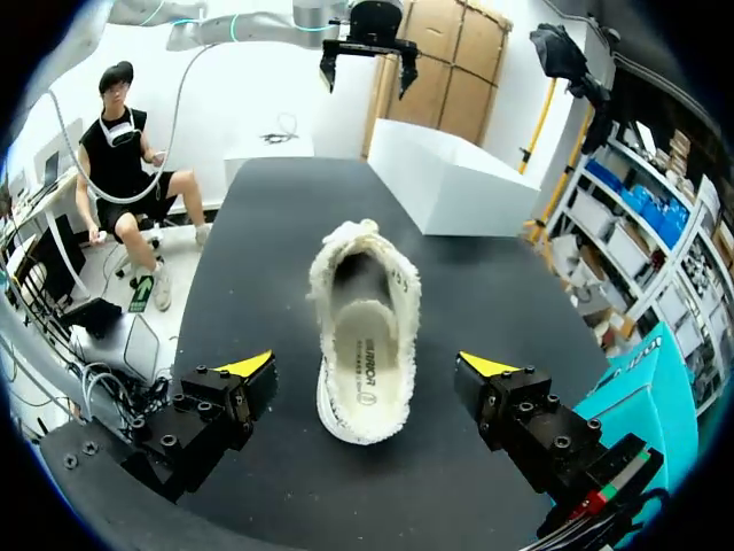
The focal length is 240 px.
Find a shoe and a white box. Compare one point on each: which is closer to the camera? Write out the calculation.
Shoe: at (365, 332), depth ≈ 21.2 cm
White box: at (460, 172), depth ≈ 35.1 cm
Depths: 21.2 < 35.1
Closer: shoe
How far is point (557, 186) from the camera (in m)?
1.426
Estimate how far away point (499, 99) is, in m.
1.235
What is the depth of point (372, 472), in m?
0.155
